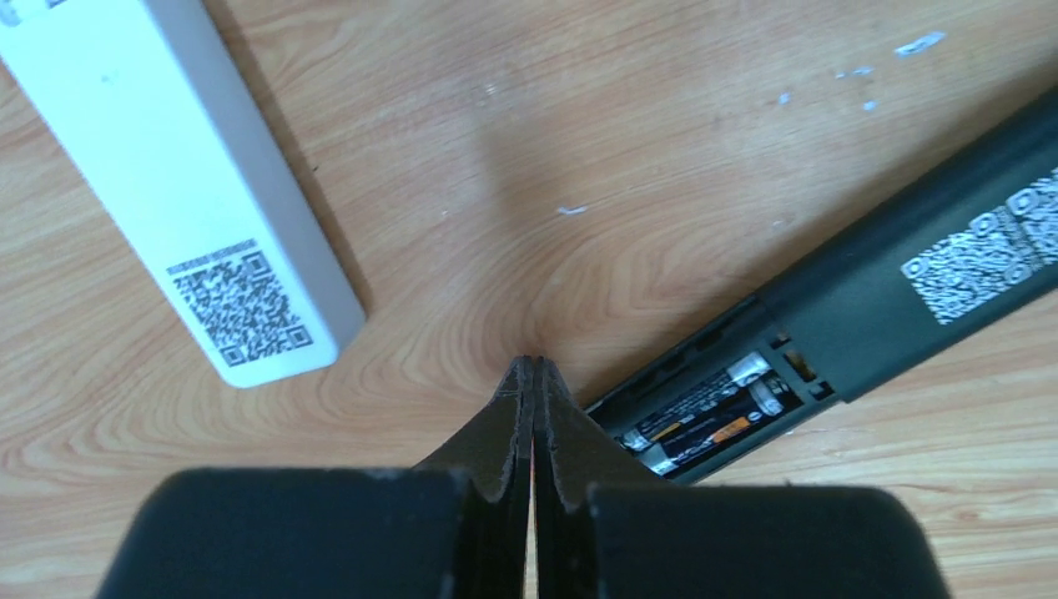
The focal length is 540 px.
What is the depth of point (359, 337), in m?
0.153
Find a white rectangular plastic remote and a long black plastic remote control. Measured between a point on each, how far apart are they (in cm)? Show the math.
White rectangular plastic remote: at (187, 176), depth ≈ 11.4 cm
Long black plastic remote control: at (898, 287), depth ≈ 11.7 cm
Offset across the image ≈ 15.6 cm
Depth offset = 11.7 - 11.4 = 0.3 cm
Total distance = √(offset across the image² + depth offset²) = √(15.6² + 0.3²) = 15.6 cm
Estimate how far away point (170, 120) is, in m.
0.110
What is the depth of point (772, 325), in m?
0.127
